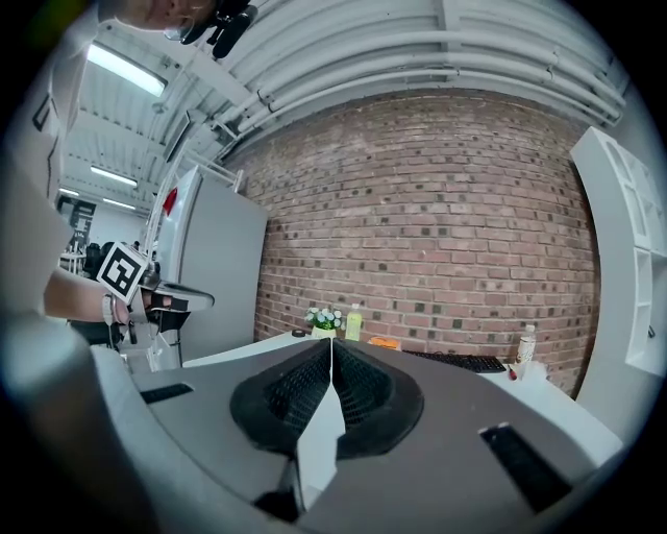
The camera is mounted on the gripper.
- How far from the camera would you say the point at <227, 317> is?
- 78.3 cm
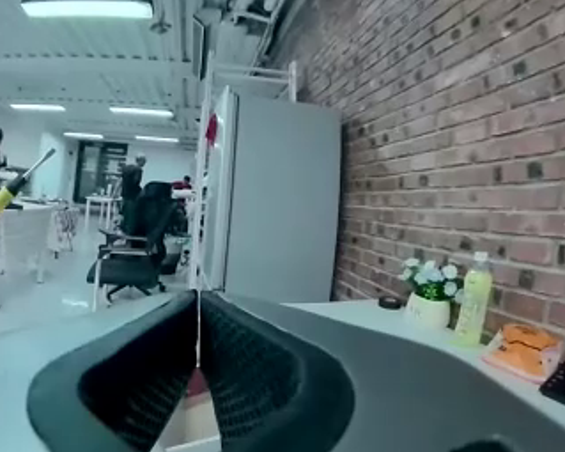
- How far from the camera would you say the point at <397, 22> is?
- 85.8 cm
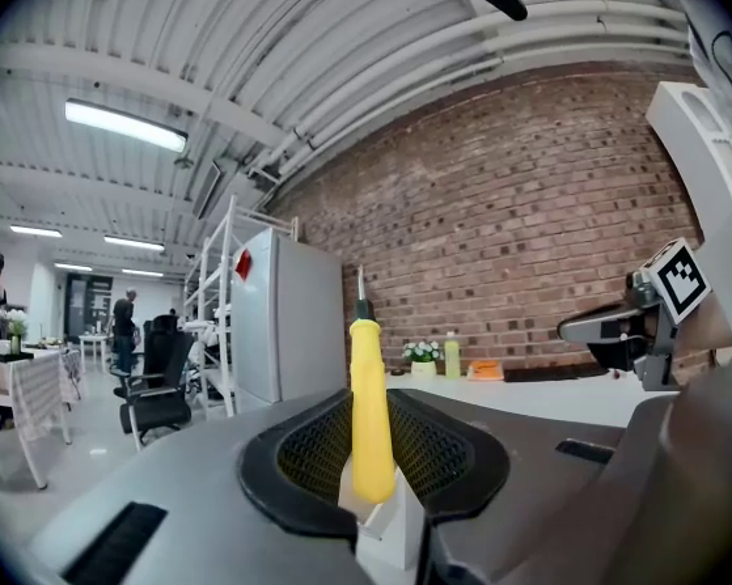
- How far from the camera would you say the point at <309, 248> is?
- 111.4 cm
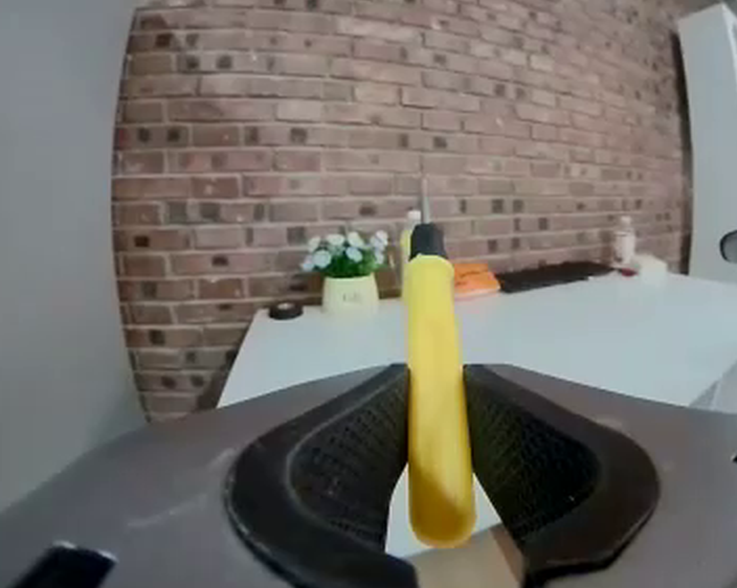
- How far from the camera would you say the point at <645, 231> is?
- 100.4 cm
